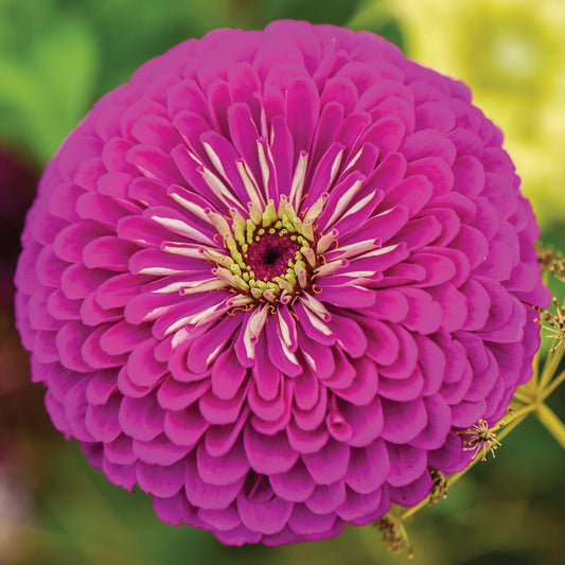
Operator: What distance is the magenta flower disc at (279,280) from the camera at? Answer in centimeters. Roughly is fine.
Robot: 22cm
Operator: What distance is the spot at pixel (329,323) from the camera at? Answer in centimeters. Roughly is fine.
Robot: 21cm
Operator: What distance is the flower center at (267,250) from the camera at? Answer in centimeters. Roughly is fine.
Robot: 24cm
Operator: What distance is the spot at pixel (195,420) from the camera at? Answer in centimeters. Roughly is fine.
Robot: 20cm
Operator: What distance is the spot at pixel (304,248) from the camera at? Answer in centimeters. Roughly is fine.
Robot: 22cm
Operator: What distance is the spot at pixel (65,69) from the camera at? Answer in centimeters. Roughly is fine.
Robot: 28cm
